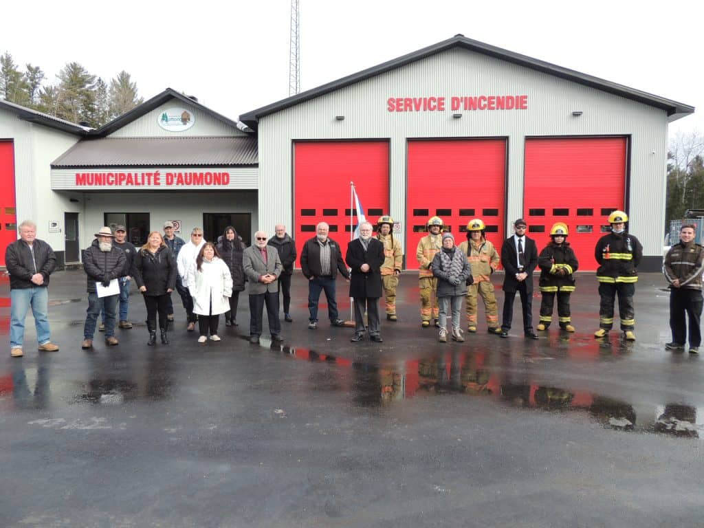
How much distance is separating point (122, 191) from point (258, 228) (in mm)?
6215

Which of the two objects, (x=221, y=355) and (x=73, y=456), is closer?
(x=73, y=456)

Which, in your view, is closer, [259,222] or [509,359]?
[509,359]

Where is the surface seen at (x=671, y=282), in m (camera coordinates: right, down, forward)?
(4.77, 0.27, 7.46)

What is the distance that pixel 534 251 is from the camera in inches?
338

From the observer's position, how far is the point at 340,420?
471 centimetres

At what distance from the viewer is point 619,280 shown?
8.12 metres

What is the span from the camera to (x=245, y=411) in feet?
16.3

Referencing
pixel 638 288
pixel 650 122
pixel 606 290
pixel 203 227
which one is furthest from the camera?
pixel 203 227

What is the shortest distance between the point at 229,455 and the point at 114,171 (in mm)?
18720

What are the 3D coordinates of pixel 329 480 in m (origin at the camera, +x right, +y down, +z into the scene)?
(-0.16, 1.56, 3.58)

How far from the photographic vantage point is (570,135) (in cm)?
1806

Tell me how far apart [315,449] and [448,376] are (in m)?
2.53

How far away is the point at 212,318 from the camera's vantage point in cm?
815

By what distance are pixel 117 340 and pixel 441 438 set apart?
580cm

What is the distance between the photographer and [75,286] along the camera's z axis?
1550 centimetres

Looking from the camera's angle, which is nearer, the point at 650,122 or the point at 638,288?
the point at 638,288

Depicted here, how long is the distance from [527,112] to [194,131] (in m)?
14.3

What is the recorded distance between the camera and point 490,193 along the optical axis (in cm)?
1870

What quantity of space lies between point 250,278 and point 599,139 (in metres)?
15.5

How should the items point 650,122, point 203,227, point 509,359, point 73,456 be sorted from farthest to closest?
point 203,227
point 650,122
point 509,359
point 73,456

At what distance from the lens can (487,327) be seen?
350 inches

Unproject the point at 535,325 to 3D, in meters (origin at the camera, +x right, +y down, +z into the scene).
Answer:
(3.46, 1.16, 9.39)
